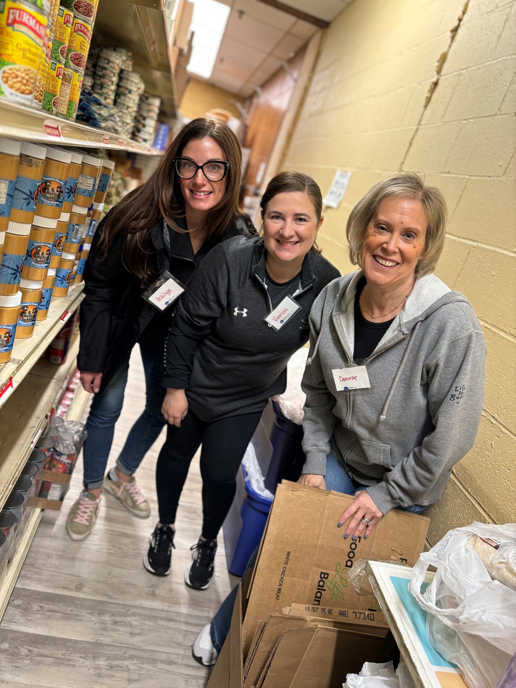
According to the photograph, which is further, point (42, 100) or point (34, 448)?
point (34, 448)

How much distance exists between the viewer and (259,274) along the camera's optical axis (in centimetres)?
168

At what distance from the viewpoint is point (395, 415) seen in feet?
4.82

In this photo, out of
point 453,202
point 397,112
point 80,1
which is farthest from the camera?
point 397,112

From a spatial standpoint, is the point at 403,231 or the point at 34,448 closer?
the point at 403,231

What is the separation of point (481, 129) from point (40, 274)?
1859 mm

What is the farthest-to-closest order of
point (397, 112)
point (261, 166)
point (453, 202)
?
point (261, 166) > point (397, 112) > point (453, 202)

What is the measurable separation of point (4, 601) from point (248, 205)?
271 inches

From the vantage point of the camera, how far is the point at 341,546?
1.49m

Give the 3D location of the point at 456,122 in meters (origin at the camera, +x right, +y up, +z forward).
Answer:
(0.95, 1.06, 2.35)

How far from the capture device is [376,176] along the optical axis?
3.26 m

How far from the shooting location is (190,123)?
1707 mm

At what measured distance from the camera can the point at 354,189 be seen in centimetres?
361

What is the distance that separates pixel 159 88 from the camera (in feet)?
12.1

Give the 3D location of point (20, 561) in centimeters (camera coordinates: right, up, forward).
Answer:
(-87, -80, 180)

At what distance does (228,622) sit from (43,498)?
0.89 meters

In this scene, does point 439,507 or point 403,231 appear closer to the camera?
point 403,231

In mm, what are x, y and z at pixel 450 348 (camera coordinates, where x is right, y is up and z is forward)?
(523, -12, 1328)

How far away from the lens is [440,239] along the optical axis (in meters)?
1.44

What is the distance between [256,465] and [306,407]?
2.32 feet

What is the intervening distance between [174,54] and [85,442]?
8.11 ft

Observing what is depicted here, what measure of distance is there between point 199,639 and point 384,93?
356 cm

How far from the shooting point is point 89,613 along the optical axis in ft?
5.93
